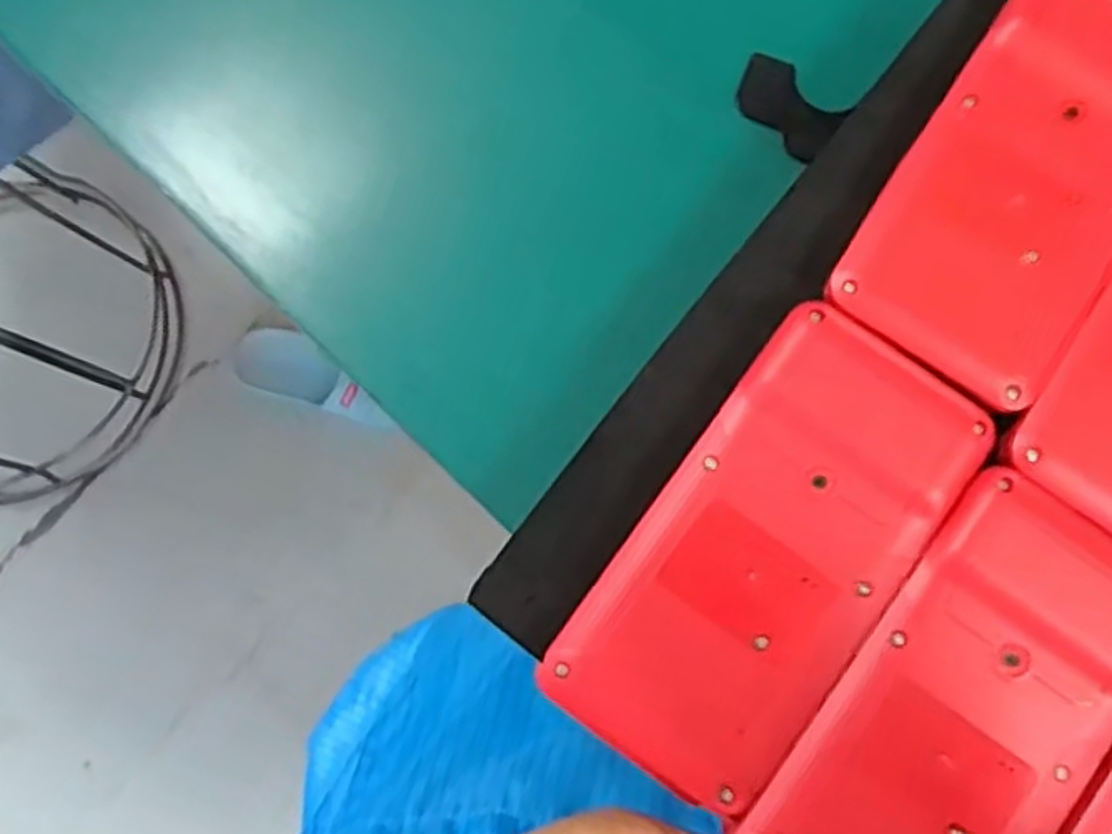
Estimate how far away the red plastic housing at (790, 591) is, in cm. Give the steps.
Edge pixels: (911, 359), (631, 761)
Physical size ≈ 12.3 cm
Apparent size = √((911 − 631)² + (761 − 359)²) = 490 px
Focal length ≈ 940 px
Distance = focal length × physical size ÷ apparent size = 940 × 12.3 ÷ 490 = 23.6 cm
